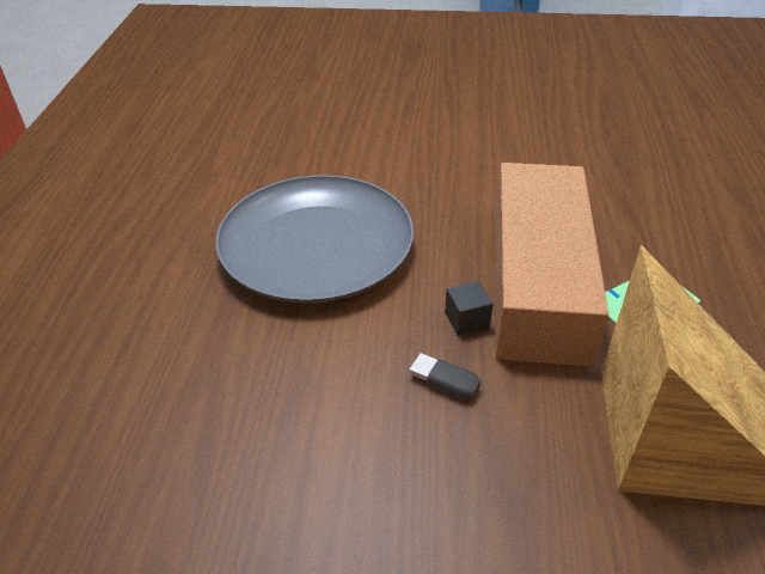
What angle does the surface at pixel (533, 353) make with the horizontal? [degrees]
90°

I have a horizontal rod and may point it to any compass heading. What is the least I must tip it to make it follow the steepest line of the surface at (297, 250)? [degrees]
0°

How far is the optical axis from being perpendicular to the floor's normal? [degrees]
43°

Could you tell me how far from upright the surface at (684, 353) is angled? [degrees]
46°

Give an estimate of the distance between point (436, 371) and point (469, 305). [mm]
68 millimeters

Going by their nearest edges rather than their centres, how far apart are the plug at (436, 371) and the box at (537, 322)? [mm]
32 millimeters

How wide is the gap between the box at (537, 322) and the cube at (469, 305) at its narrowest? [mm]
5 millimeters

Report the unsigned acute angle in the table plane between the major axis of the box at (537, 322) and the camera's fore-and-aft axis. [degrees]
7°

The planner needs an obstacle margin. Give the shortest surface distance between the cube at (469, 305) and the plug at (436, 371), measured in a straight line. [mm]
40 millimeters

